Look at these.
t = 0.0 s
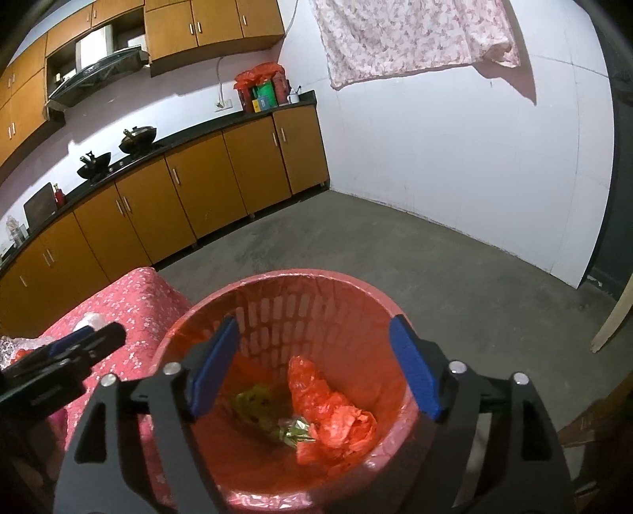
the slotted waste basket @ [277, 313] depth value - 33.1 centimeters
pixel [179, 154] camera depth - 125.0 centimeters
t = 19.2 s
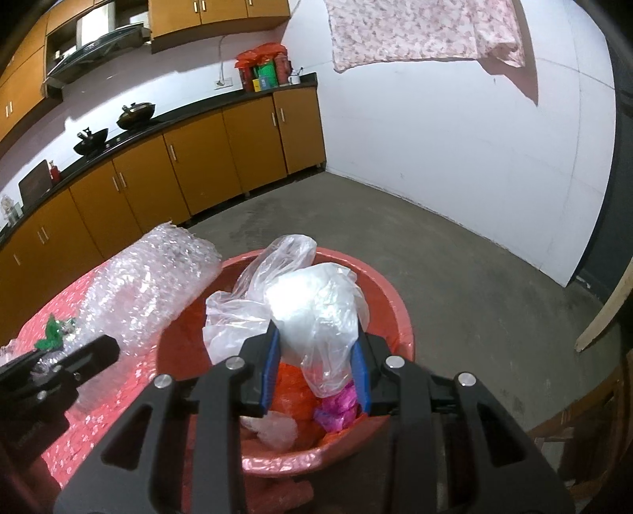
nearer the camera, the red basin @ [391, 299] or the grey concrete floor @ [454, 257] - The red basin
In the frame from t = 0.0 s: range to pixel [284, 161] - 165.8 centimeters
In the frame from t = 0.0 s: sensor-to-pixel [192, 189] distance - 138.9 centimeters
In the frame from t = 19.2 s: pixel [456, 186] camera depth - 103.3 centimeters
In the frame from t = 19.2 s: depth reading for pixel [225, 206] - 168.4 centimeters
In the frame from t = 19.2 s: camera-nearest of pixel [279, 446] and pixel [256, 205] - Pixel [279, 446]
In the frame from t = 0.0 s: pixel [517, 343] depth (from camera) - 55.8 centimeters
